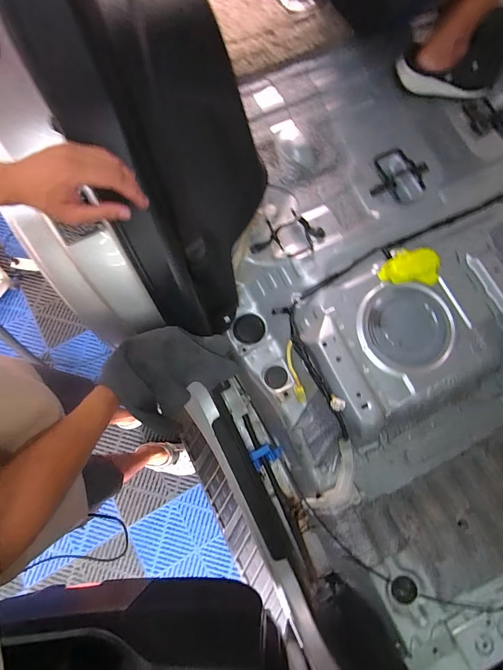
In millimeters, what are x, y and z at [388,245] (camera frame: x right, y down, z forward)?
(301, -196, 712)

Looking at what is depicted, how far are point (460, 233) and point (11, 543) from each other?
914mm

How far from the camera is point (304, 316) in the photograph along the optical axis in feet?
2.319

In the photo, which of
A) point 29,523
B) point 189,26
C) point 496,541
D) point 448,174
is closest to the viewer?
point 29,523

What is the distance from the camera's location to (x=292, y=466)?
2.486ft

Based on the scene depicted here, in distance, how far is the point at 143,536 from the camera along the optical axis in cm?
124.1

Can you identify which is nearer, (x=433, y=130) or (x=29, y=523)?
(x=29, y=523)

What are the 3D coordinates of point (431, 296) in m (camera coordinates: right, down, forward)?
(0.369, -0.080, 0.667)

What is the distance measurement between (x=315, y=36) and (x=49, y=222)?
757 mm

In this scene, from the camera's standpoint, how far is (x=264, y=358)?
0.747 m

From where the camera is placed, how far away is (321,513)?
72.4 cm

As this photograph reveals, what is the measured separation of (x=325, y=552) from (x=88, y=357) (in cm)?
118.0

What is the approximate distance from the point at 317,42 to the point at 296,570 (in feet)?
3.959

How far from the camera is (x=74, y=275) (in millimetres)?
542

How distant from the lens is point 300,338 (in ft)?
2.339

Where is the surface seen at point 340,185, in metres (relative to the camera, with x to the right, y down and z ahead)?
(0.207, -0.349, 0.756)

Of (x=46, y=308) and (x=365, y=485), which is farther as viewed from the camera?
(x=46, y=308)

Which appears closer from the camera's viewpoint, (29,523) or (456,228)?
(29,523)

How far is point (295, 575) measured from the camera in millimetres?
701

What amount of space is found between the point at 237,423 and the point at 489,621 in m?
0.632

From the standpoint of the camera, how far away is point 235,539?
0.874 m

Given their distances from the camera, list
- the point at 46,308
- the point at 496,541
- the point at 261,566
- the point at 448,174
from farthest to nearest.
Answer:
the point at 46,308 > the point at 261,566 > the point at 448,174 > the point at 496,541

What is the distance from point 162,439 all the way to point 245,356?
2.586 ft
